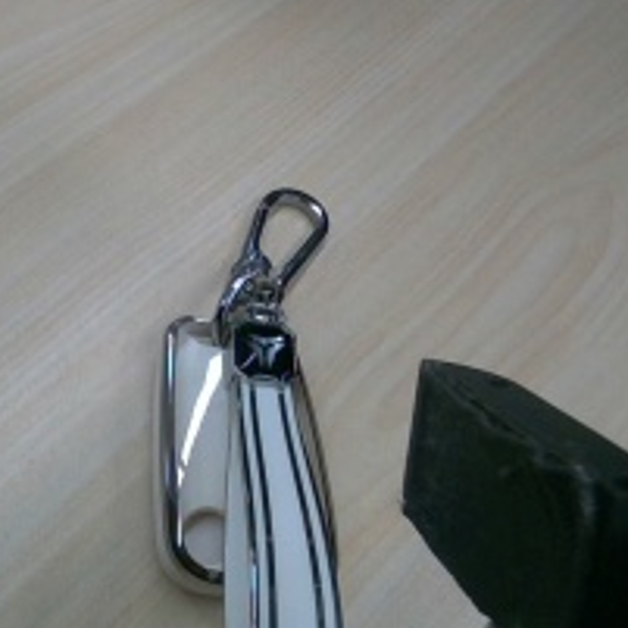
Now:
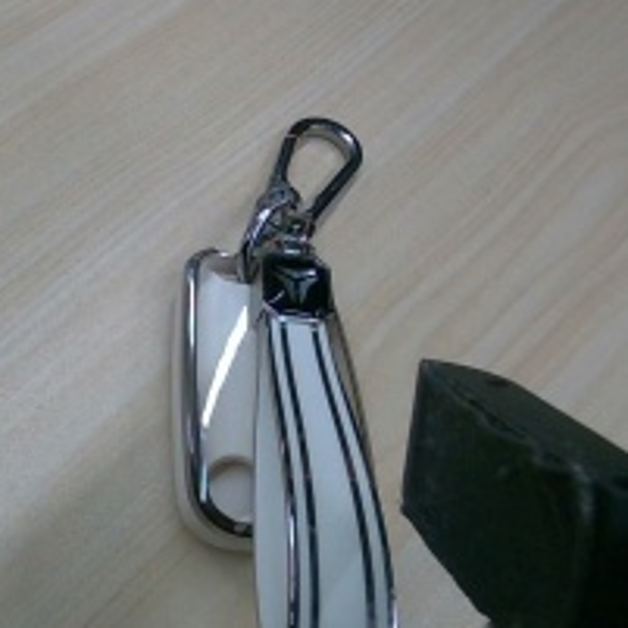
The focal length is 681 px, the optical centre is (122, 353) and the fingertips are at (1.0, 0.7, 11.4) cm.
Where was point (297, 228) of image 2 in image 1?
[268, 294]
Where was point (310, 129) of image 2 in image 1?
[281, 199]
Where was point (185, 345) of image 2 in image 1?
[164, 403]
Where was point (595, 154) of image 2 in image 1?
[542, 221]
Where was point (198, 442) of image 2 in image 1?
[175, 494]
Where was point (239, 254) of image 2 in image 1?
[214, 320]
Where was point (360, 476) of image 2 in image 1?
[316, 529]
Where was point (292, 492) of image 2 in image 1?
[254, 542]
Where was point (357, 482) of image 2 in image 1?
[313, 535]
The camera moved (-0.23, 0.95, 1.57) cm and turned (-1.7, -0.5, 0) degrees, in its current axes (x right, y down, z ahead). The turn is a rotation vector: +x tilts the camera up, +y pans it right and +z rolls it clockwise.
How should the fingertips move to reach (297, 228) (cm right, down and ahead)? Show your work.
In image 1: (268, 294)
Lens distortion: small
With the camera's turn undone = (268, 294) rotated by (1.7, 0.5, 0) degrees = (275, 273)
Parallax in y = 273 - 228 = 45 px
Pixels from centre = 273 - 353 = -80 px
Depth = (focal length × move down - pixels from centre × move ahead) / parallax = (681 × 0.95 - (-80) × 1.57) / 45 = (646.95 - (-125.6)) / 45 = 772.55 / 45 = 17.2 cm
Right of the camera = (x - centre x) × depth / focal length = (297 - 122) × 17.2 / 681 = 4.4 cm
Down from the camera = (y - centre y) × depth / focal length = (228 - 353) × 17.2 / 681 = -3.2 cm
Offset = (right, down, depth) - fingertips = (4.4, -3.2, 17.2) - (1.0, 0.7, 11.4) = (3.4, -3.9, 5.8) cm
Is that point where the fingertips would close? no
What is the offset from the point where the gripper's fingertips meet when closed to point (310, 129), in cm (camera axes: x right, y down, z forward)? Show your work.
In image 1: (281, 199)
Lens distortion: small
With the camera's turn undone = (281, 199) rotated by (1.7, 0.5, 0) degrees = (288, 177)
Parallax in y = 177 - 129 = 48 px
Pixels from centre = 177 - 353 = -176 px
Depth = (focal length × move down - pixels from centre × move ahead) / parallax = (681 × 0.95 - (-176) × 1.57) / 48 = (646.95 - (-276.32)) / 48 = 923.27 / 48 = 19.2 cm
Right of the camera = (x - centre x) × depth / focal length = (310 - 122) × 19.2 / 681 = 5.3 cm
Down from the camera = (y - centre y) × depth / focal length = (129 - 353) × 19.2 / 681 = -6.3 cm
Offset = (right, down, depth) - fingertips = (5.3, -6.3, 19.2) - (1.0, 0.7, 11.4) = (4.3, -7.0, 7.8) cm
Is that point where the fingertips would close? no
